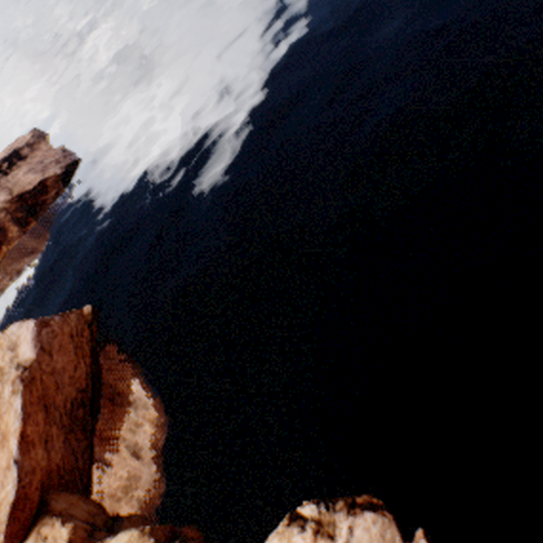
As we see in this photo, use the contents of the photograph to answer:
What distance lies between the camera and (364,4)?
55778 mm

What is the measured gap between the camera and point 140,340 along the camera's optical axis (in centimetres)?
4792

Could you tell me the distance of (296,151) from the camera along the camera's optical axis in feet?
162

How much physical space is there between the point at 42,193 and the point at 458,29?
5047cm

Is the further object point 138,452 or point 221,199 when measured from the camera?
point 221,199

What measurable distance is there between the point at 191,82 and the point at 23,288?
96.9ft

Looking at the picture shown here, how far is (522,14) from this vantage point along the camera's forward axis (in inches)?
1679

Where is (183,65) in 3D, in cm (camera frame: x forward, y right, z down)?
(7282, -1111, -2634)

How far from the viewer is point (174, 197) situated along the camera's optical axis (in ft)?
186

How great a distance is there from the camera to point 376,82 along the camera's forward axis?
48218 millimetres

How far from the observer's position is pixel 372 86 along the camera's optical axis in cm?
4826

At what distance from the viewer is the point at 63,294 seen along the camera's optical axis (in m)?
58.5

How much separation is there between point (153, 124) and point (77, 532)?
45171 millimetres

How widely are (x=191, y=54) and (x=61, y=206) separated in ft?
82.0

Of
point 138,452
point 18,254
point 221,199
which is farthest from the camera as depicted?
point 18,254

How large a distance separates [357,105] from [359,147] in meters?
5.01

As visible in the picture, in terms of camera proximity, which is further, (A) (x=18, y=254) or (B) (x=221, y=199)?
(A) (x=18, y=254)

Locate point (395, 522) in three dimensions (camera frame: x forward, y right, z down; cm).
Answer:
(2978, 515, 1026)

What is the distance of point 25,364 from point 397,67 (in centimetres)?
3528

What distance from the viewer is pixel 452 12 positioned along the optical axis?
4739 cm

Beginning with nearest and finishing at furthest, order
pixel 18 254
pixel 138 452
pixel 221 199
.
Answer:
pixel 138 452
pixel 221 199
pixel 18 254

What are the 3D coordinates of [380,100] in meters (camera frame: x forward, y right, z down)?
(46.77, 8.44, -13.76)
